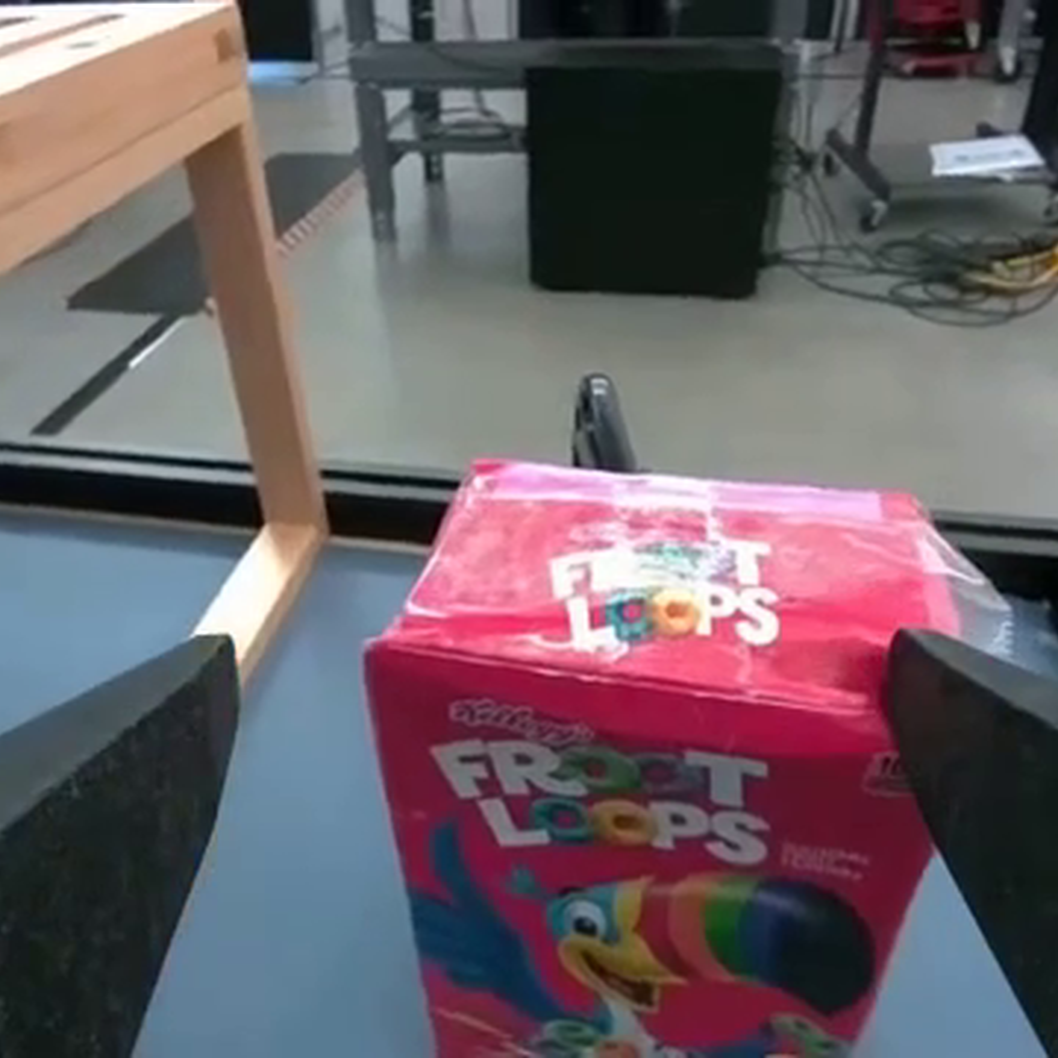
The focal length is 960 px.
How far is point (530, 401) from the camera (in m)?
2.094
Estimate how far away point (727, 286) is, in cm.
247.8
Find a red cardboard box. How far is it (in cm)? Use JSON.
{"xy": [662, 747], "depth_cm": 11.2}
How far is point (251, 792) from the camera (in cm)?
24.3
